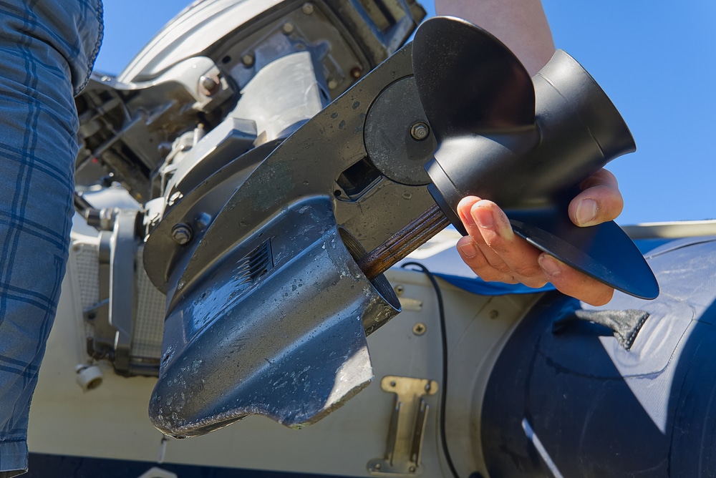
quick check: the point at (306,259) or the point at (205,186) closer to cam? The point at (306,259)
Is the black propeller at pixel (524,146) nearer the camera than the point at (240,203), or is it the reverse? The black propeller at pixel (524,146)
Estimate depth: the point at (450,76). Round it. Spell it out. Thirty inches
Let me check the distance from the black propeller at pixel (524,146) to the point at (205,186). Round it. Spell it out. Fourteen inches
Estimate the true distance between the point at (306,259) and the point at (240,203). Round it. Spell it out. Five inches
